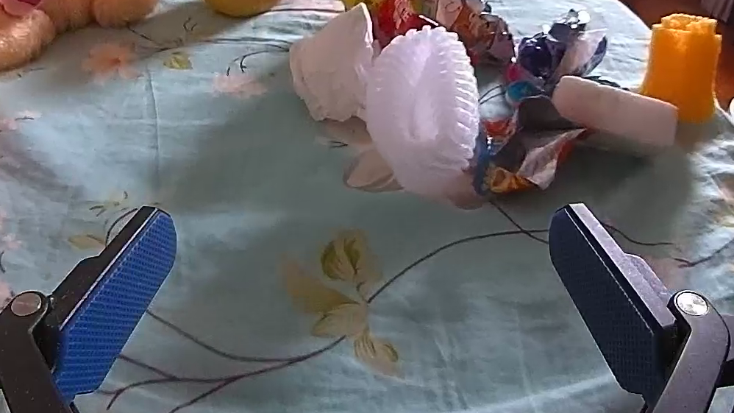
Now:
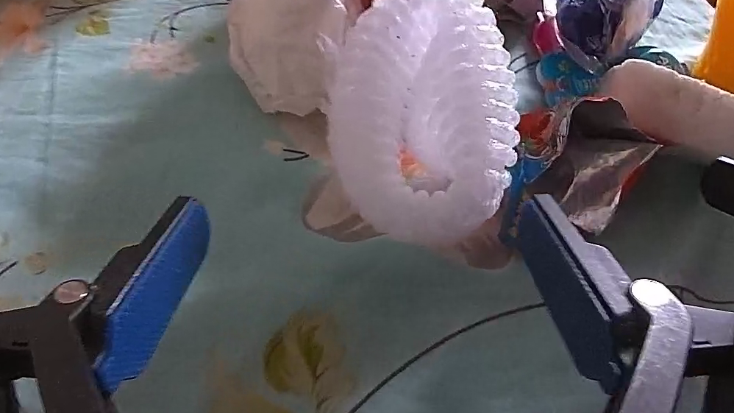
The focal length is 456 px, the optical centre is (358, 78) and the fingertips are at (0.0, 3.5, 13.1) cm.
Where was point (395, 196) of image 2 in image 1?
[407, 164]
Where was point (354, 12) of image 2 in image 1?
[377, 53]
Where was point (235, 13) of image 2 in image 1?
[296, 54]
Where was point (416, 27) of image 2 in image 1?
[417, 56]
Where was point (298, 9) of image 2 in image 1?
[341, 49]
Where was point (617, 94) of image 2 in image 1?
[551, 97]
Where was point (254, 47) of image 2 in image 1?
[311, 75]
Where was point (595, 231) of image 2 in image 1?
[543, 185]
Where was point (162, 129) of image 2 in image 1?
[244, 129]
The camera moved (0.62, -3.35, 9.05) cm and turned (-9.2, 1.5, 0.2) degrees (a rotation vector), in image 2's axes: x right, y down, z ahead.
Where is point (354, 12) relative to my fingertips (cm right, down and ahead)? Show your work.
Same point in image 1: (377, 53)
Lens distortion: small
With the camera's turn undone = (377, 53) rotated by (9.2, -1.5, -0.2) degrees = (365, -22)
Parallax in y = -22 - 12 = -34 px
Pixels from centre = -22 - 78 = -100 px
Depth = (focal length * move down - pixels from centre * move ahead) / parallax = (456 * (-3.35) - (-100) * 9.05) / (-34) = (-1527.6 - (-905)) / (-34) = -622.6 / (-34) = 18.3 cm
Right of the camera = (x - centre x) * depth / focal length = (354 - 358) * 18.3 / 456 = -0.2 cm
Down from the camera = (y - centre y) * depth / focal length = (12 - 78) * 18.3 / 456 = -2.6 cm
From the fingertips = (right, down, depth) - fingertips = (-0.2, -2.6, 18.3) - (0.0, 3.5, 13.1) = (-0.2, -6.1, 5.2) cm
Between the fingers? no
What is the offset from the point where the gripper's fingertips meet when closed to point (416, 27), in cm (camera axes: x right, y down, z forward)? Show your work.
Same point in image 1: (417, 56)
Lens distortion: small
With the camera's turn undone = (417, 56) rotated by (9.2, -1.5, -0.2) degrees = (406, -19)
Parallax in y = -19 - 27 = -46 px
Pixels from centre = -19 - 78 = -97 px
Depth = (focal length * move down - pixels from centre * move ahead) / parallax = (456 * (-3.35) - (-97) * 9.05) / (-46) = (-1527.6 - (-877.85)) / (-46) = -649.75 / (-46) = 14.1 cm
Right of the camera = (x - centre x) * depth / focal length = (416 - 358) * 14.1 / 456 = 1.8 cm
Down from the camera = (y - centre y) * depth / focal length = (27 - 78) * 14.1 / 456 = -1.6 cm
From the fingertips = (right, down, depth) - fingertips = (1.8, -1.6, 14.1) - (0.0, 3.5, 13.1) = (1.8, -5.1, 1.0) cm
Between the fingers? no
